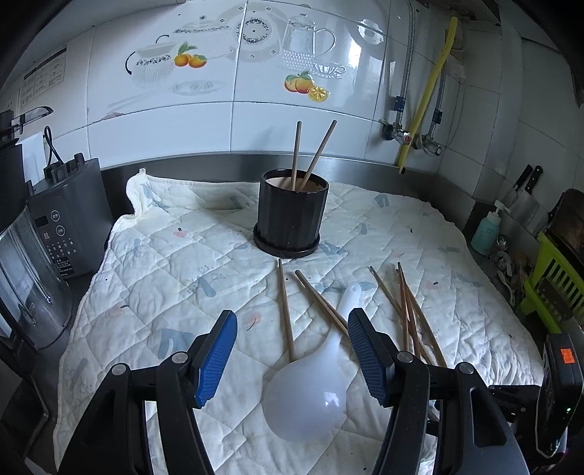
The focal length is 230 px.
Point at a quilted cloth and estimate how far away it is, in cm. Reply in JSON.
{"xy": [183, 259], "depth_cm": 30.6}
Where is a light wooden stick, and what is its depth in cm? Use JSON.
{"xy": [327, 136], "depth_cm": 34.7}
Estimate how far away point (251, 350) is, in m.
0.21
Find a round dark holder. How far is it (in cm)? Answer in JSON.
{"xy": [287, 228], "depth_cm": 32.0}
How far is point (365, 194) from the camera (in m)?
0.52
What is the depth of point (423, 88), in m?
0.41
